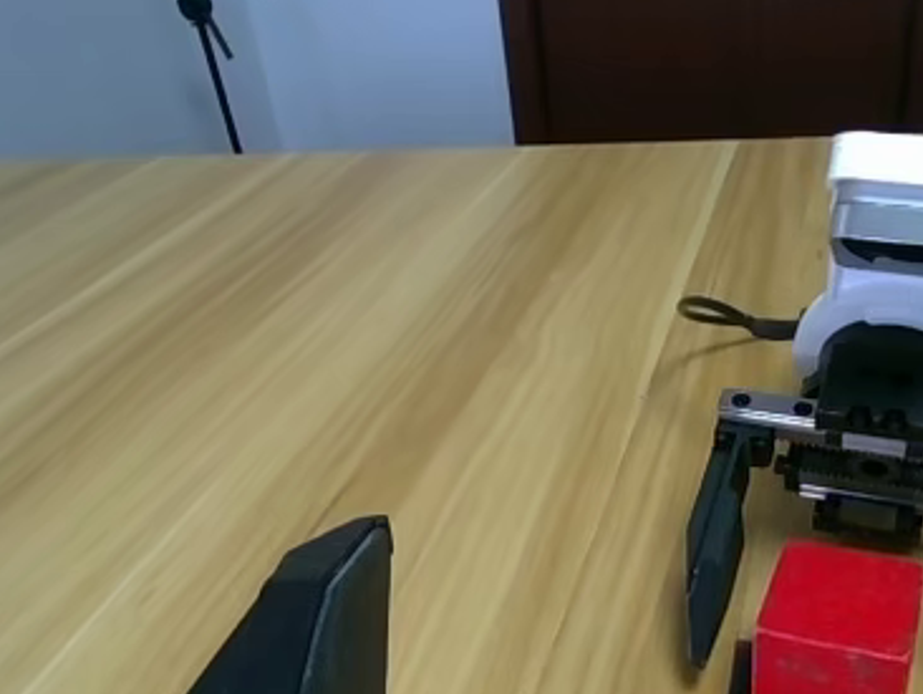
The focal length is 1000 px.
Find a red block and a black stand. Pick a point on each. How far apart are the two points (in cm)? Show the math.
Red block: pixel (833, 652), depth: about 25.6 cm
Black stand: pixel (192, 1), depth: about 173.5 cm
Gap in the image plane: about 115.6 cm
Depth gap = 173.5 - 25.6 = 147.9 cm
Distance = sqrt(gap in the image plane^2 + depth gap^2) = sqrt(115.6^2 + 147.9^2) = 187.7 cm
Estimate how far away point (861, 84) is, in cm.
174.5
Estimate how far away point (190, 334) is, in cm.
54.6
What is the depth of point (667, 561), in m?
0.353
